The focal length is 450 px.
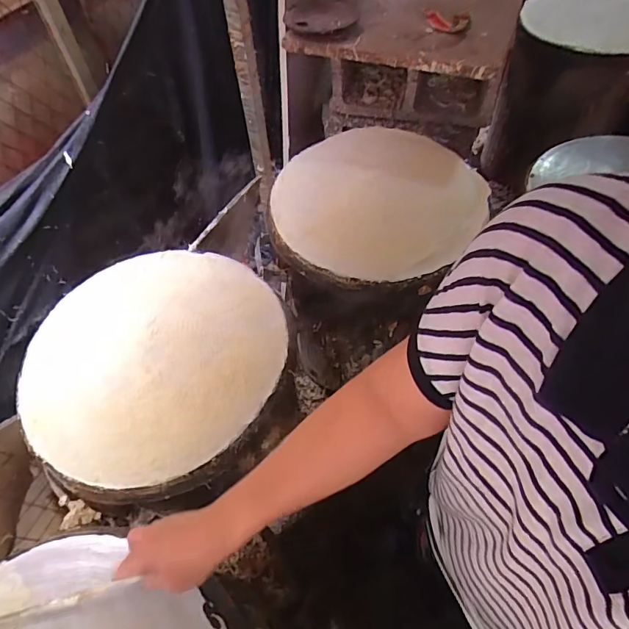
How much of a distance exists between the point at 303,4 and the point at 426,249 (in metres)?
0.64

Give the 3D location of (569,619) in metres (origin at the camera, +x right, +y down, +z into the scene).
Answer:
(0.151, 0.180, 0.265)

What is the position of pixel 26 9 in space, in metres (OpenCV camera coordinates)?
(-0.705, -0.746, 1.102)

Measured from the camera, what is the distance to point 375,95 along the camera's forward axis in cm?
106.9

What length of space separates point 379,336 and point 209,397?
367mm

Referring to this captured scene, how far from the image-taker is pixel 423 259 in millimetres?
702

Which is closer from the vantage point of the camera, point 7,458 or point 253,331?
point 253,331

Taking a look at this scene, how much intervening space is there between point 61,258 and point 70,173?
229mm

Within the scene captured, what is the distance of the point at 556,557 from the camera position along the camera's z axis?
0.27 metres

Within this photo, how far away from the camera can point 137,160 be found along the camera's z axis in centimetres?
139.7

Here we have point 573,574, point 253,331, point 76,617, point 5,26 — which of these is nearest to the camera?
point 573,574

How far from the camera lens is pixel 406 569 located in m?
1.18

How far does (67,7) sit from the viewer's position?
1191 millimetres

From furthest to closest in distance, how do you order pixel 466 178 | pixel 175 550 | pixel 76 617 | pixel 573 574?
pixel 466 178 → pixel 76 617 → pixel 175 550 → pixel 573 574

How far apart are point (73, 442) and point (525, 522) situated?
0.52 m

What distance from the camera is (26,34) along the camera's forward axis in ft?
3.72

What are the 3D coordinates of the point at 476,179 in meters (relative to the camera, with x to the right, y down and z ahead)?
(0.283, -0.236, 0.785)

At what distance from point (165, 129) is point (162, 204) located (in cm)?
25.5

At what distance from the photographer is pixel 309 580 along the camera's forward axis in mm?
1198

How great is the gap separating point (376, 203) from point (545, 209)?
1.755ft

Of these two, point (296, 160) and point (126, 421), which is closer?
point (126, 421)

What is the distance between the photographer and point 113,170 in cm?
131.3

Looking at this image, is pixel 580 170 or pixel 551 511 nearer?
pixel 551 511
